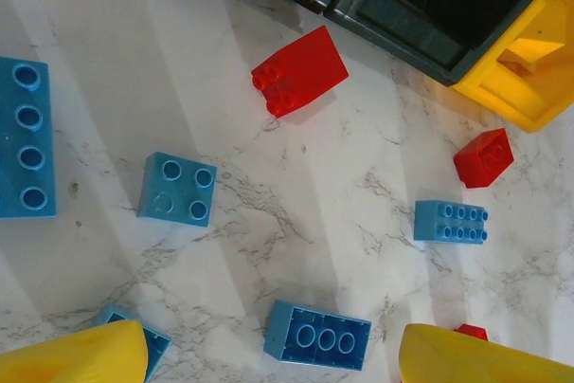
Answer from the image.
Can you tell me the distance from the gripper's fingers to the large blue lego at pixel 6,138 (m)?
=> approximately 0.130 m
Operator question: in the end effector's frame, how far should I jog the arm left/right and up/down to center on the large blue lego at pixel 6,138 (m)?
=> left 0.104 m / up 0.032 m
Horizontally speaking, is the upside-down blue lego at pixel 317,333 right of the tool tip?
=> yes
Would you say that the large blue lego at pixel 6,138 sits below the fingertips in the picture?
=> no
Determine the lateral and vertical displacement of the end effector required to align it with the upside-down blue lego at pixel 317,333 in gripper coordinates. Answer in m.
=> right 0.026 m / down 0.091 m
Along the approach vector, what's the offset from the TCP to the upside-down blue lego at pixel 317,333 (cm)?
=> approximately 9.2 cm
